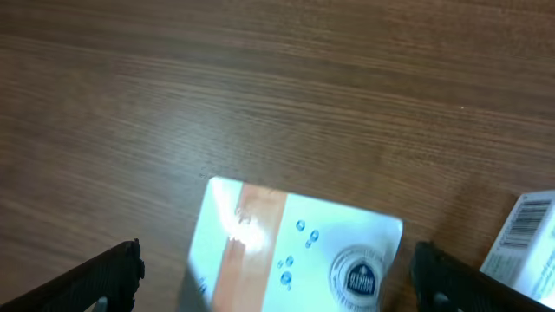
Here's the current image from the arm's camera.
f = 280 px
The spot at (212, 65) appears at a camera distance of 0.179 m.
From the viewpoint, the spot at (460, 226) is farther than the spot at (342, 211) by approximately 0.033 m.
The camera sees the spot at (476, 143) at a depth of 0.157 m.
The spot at (460, 226) lies at a distance from the spot at (427, 160) of about 0.038 m.
The camera sees the spot at (39, 185) at a depth of 0.166 m.
From the lens, the spot at (427, 160) is about 0.156 m away.
The image puts the spot at (419, 185) at a depth of 0.153 m.
Straight-line distance, the spot at (212, 65) to the spot at (342, 211): 0.124 m.
